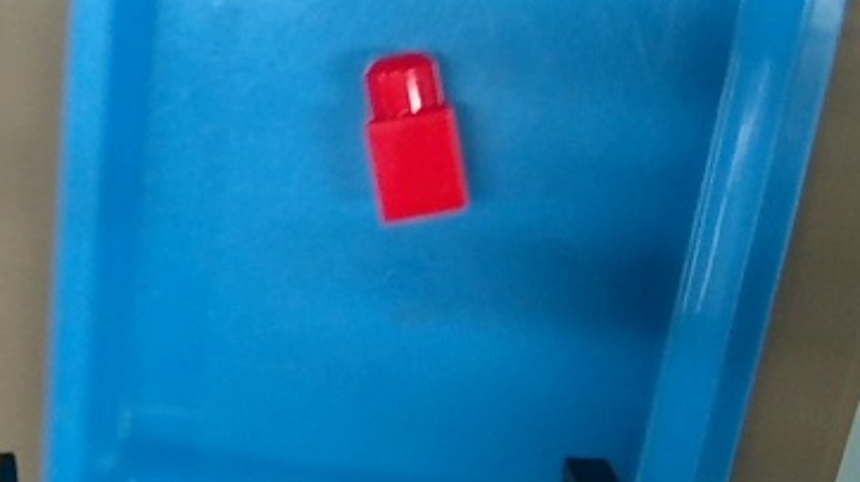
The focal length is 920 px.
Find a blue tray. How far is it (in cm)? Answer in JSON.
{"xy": [321, 409], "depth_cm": 38.2}
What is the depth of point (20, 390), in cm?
38.5
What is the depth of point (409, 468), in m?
0.39
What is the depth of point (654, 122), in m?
0.35
